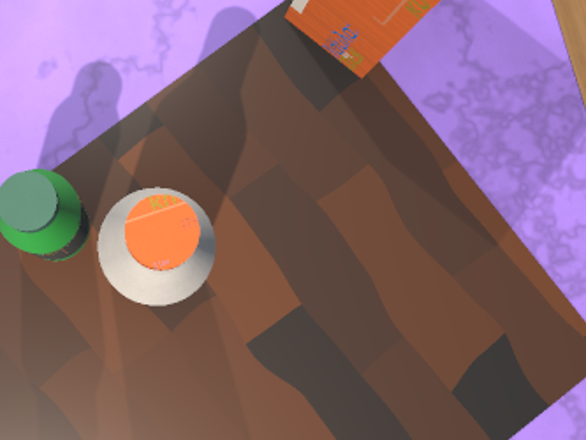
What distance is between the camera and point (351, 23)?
532 mm

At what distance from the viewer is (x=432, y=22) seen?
610 millimetres

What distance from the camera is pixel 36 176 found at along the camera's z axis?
15.91 inches

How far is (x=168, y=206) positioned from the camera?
33.2 centimetres

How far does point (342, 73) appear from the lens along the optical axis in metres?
0.593

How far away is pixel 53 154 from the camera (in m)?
0.552

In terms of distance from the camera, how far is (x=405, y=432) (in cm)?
57.7

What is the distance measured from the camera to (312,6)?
1.789ft
